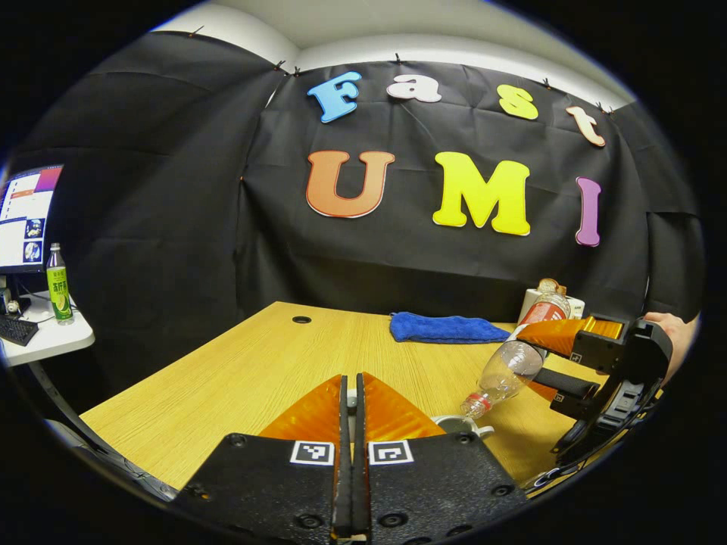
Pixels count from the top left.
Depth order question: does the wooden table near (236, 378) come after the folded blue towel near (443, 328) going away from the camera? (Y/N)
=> N.
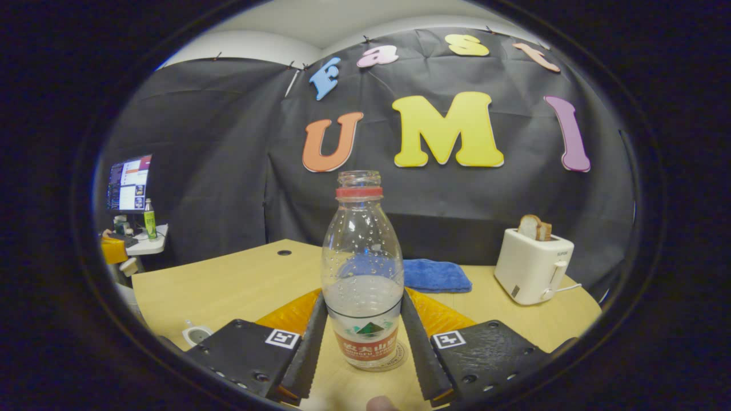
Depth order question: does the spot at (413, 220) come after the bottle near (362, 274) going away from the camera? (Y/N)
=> Y.
